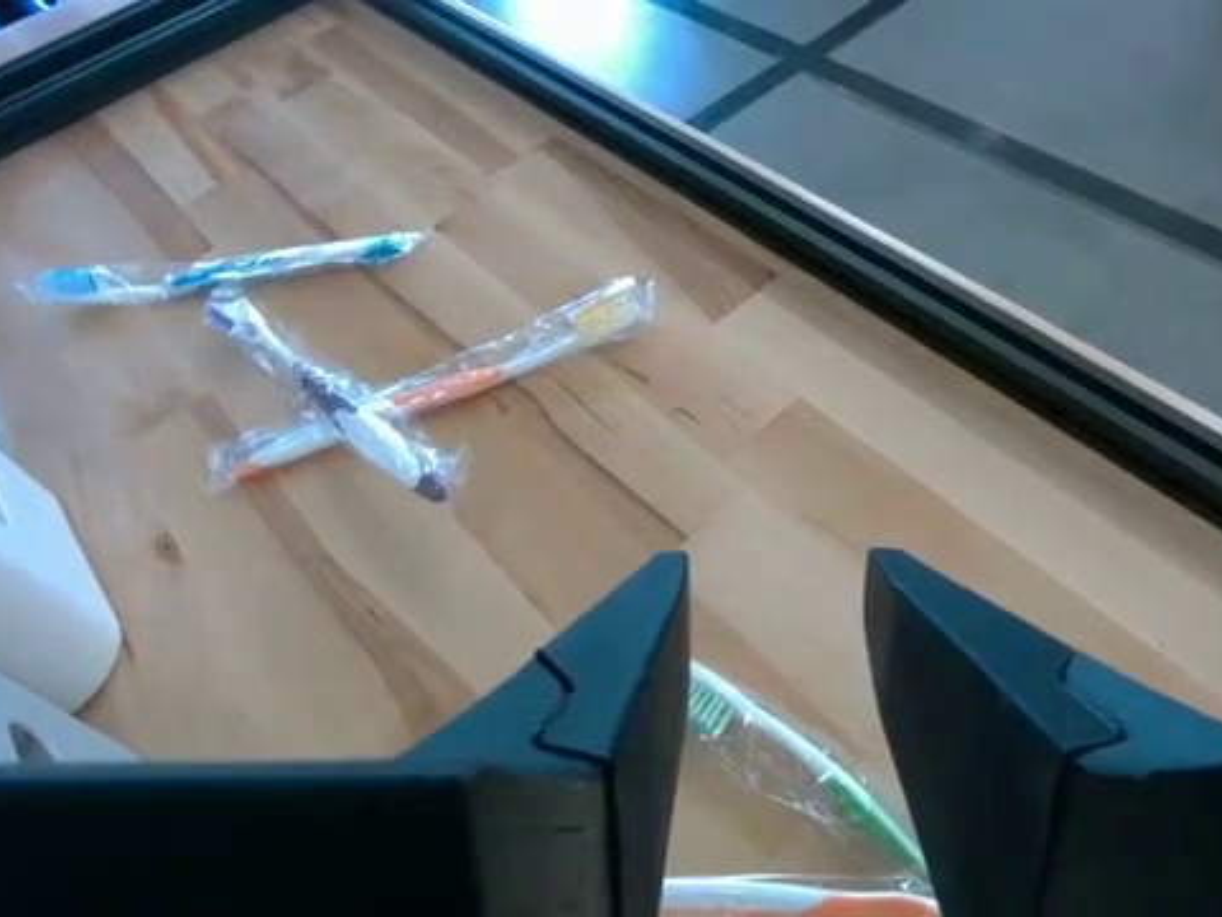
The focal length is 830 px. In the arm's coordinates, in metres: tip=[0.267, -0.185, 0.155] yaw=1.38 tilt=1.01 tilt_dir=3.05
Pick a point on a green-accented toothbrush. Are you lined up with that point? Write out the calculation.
Green-accented toothbrush: at (803, 767)
Spot straight below the gripper: (846, 845)
Error right in the picture ≈ -0.011 m
Error up in the picture ≈ 0.021 m
Picture right, in the arm's axes = (cos(yaw), sin(yaw)) = (cos(1.38), sin(1.38)) = (0.190, 0.982)
Picture up, in the arm's axes = (-sin(yaw), cos(yaw)) = (-0.982, 0.190)
Move = error right × picture right + error up × picture up = -0.011 × (0.190, 0.982) + 0.021 × (-0.982, 0.190) = (-0.023, -0.007) m
New position = tip + move = (0.267, -0.185) + (-0.023, -0.007) = (0.244, -0.192) m
Length of the move = √((-0.023)² + (-0.007)²) = 0.024 m
Lined up (within 0.02 m)? 0.024 ≥ 0.02, so no
